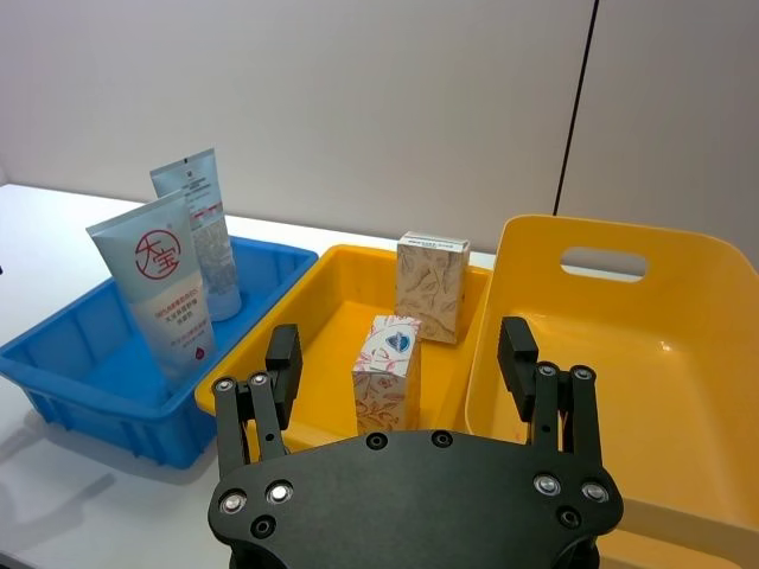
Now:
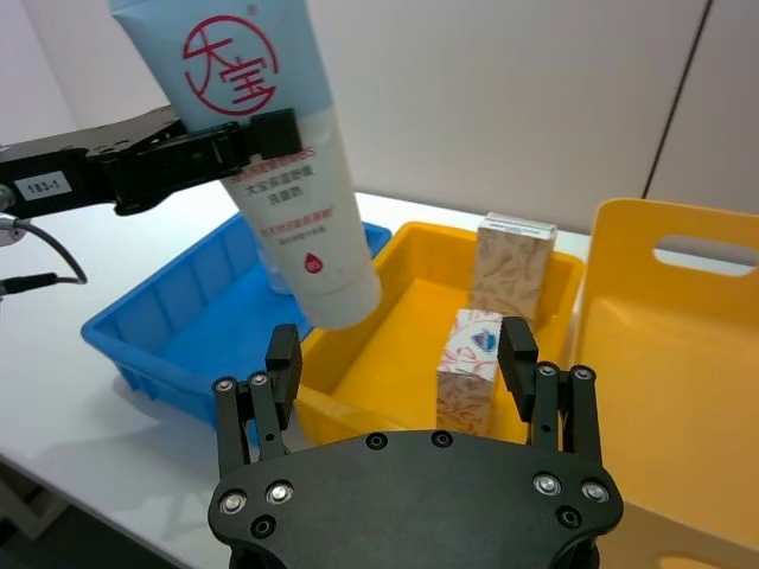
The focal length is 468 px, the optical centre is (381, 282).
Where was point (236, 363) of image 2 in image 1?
[159, 389]
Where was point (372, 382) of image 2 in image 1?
[301, 399]
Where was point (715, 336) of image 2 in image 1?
[620, 339]
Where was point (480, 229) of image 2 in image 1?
[400, 246]
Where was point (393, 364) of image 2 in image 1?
[322, 381]
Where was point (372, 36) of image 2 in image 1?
[297, 73]
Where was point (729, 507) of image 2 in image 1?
[633, 490]
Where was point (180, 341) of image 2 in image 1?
[103, 371]
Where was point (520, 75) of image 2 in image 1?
[434, 108]
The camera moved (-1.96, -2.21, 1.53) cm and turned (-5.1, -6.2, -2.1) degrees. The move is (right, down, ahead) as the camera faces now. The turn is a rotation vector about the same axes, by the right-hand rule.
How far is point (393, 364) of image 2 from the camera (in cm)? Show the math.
Same point in image 1: (322, 381)
Lens distortion: small
Without the rotation = (322, 381) rotated by (5.1, 6.2, 2.1) degrees = (371, 336)
Disparity in y = 336 - 364 = -28 px
Pixels from centre = 336 - 282 = 54 px
Depth = (focal length * move down - pixels from centre * move ahead) / disparity = (468 * (-2.21) - 54 * 1.53) / (-28) = (-1034.28 - 82.62) / (-28) = -1116.9 / (-28) = 39.9 cm
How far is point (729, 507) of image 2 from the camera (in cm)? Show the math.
Same point in image 1: (633, 490)
Lens distortion: small
Without the rotation = (633, 490) rotated by (5.1, 6.2, 2.1) degrees = (684, 464)
Disparity in x = 684 - 729 = -45 px
Pixels from centre = 684 - 381 = 303 px
Depth = (focal length * move right - pixels from centre * move ahead) / disparity = (468 * (-1.96) - 303 * 1.53) / (-45) = (-917.28 - 463.59) / (-45) = -1380.87 / (-45) = 30.7 cm
